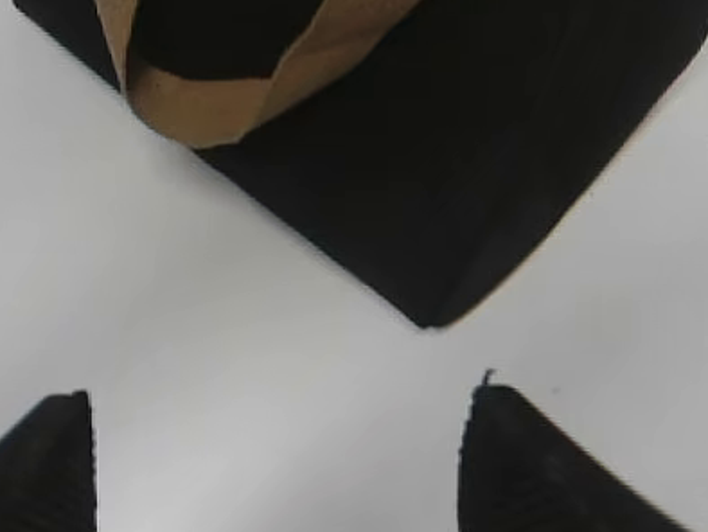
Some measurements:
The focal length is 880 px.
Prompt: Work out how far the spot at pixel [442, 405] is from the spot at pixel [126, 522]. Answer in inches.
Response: about 4.8 in

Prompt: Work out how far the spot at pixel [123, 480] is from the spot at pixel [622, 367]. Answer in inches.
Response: about 7.4 in

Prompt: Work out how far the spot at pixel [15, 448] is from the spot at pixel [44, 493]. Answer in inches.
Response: about 0.3 in

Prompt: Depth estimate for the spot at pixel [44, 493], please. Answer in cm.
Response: about 9.3 cm

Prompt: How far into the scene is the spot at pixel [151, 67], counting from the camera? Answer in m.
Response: about 0.309 m

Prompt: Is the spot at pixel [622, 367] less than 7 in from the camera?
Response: no

